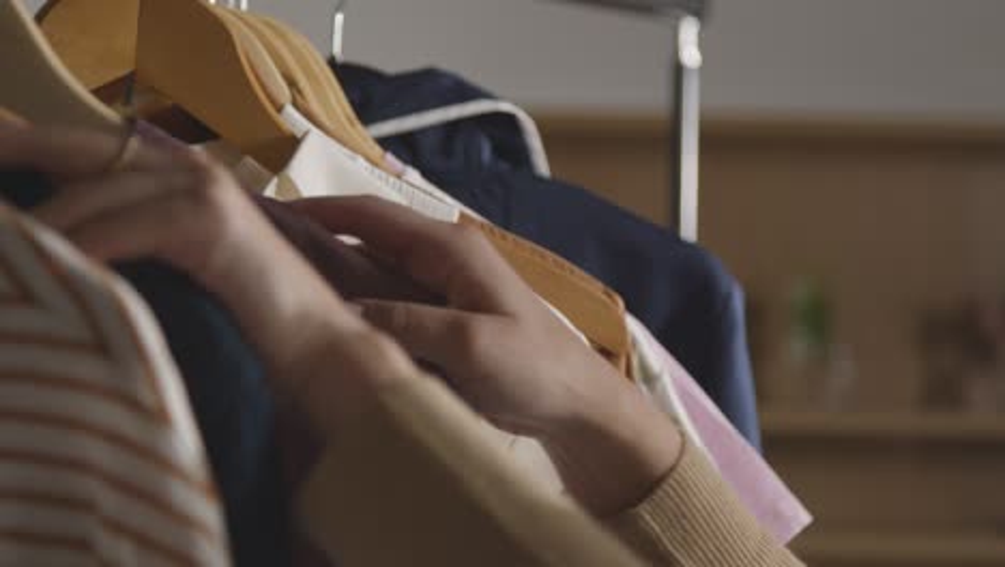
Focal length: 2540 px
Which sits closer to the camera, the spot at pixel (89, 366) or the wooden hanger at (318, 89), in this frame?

The spot at pixel (89, 366) sits closer.

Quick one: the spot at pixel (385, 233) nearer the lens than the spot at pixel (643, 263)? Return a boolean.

true

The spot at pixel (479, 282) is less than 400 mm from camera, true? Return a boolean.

false

